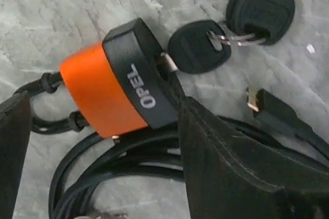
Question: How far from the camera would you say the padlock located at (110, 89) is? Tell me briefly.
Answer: Somewhere near 16.4 centimetres.

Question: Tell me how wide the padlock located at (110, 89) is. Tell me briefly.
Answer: About 4.1 centimetres, judging by the image.

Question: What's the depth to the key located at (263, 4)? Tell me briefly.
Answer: 15.0 centimetres from the camera.

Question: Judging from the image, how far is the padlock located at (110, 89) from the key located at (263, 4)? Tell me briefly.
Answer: Just about 7.0 centimetres.

